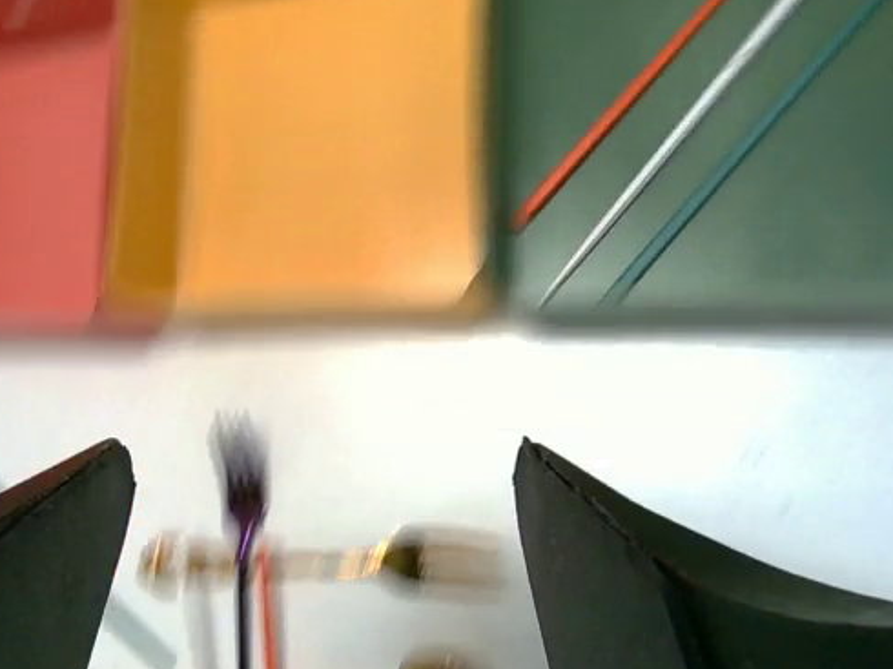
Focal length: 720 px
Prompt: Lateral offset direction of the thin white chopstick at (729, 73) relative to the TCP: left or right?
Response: My answer: right.

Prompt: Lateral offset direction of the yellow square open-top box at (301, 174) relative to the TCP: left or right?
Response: My answer: left.

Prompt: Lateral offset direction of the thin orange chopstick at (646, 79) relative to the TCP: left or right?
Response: My answer: right.

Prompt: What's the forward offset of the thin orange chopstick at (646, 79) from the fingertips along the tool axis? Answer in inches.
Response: Roughly 9.1 inches ahead of the tips.

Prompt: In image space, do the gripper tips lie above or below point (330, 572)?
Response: In the picture, the gripper tips are above point (330, 572).

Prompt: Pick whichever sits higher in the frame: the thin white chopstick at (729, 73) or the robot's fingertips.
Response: In the frame, the thin white chopstick at (729, 73) appears higher than the robot's fingertips.

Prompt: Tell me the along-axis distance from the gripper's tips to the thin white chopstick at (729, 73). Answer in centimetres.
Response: 22.2 centimetres in the pointing direction.

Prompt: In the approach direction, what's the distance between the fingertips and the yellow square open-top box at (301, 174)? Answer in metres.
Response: Approx. 0.246 metres.

